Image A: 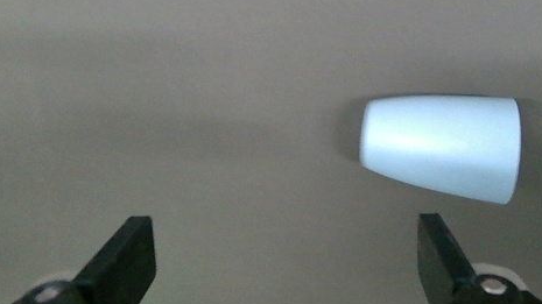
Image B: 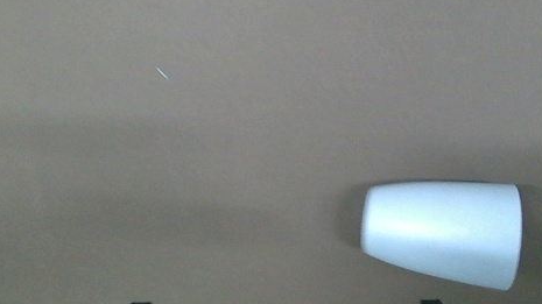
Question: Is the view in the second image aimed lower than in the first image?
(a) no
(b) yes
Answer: a

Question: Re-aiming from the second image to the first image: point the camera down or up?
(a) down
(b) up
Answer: a

